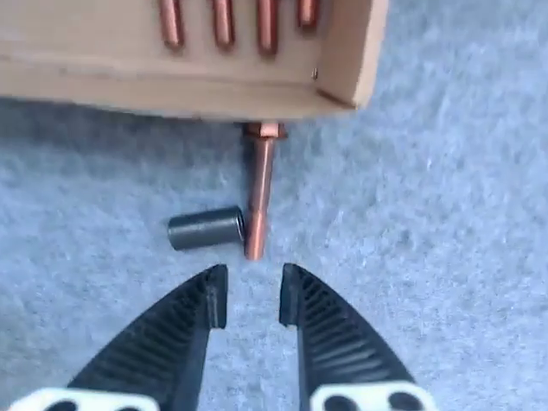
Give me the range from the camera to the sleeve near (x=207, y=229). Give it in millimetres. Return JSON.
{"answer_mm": 190}
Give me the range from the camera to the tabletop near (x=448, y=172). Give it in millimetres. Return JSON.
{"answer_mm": 184}
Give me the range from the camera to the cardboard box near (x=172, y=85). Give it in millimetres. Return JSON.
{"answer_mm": 169}
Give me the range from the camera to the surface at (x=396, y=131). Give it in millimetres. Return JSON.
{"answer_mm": 178}
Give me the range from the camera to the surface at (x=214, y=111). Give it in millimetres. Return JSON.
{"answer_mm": 144}
